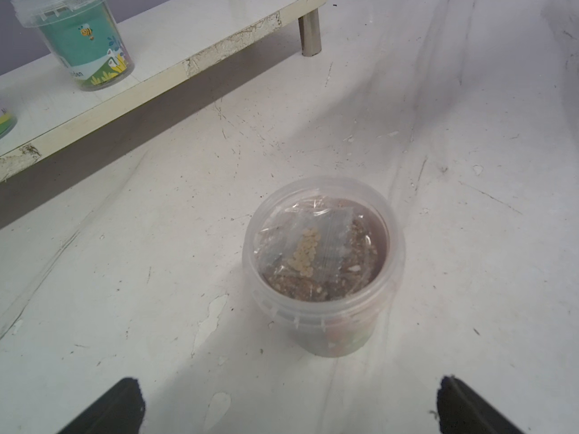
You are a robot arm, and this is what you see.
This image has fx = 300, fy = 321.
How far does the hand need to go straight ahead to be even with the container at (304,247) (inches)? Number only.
2.0

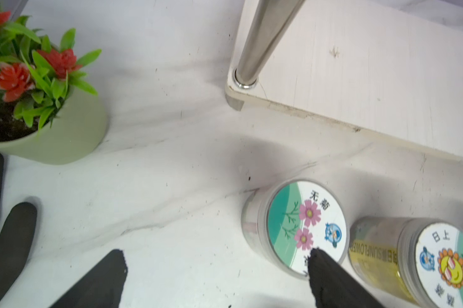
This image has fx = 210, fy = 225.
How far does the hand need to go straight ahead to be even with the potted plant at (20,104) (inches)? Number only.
3.9

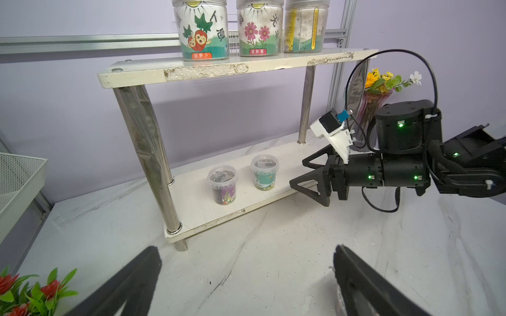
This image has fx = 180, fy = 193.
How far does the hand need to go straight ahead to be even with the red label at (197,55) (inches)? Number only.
10.0

